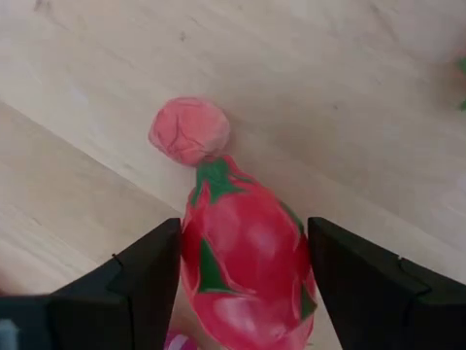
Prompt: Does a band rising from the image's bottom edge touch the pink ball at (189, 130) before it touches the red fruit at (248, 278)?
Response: No

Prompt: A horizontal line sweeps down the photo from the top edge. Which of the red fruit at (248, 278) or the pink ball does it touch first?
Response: The pink ball

